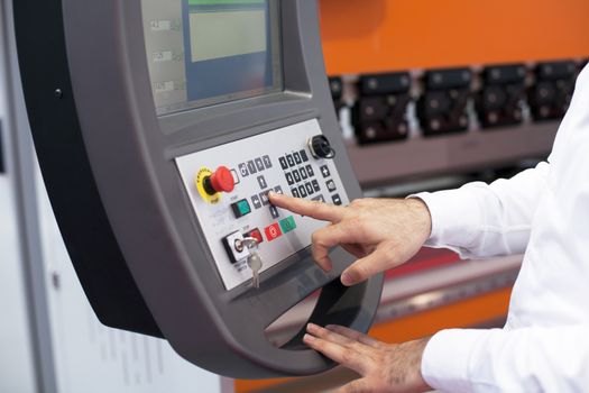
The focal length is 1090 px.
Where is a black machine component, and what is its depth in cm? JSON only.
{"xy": [382, 108], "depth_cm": 245.7}
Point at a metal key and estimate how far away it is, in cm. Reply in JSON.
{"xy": [254, 259], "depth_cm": 131.5}
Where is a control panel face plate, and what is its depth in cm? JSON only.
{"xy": [250, 190], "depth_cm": 135.2}
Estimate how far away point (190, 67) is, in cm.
135.4
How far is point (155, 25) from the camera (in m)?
1.30
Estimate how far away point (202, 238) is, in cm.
126.6
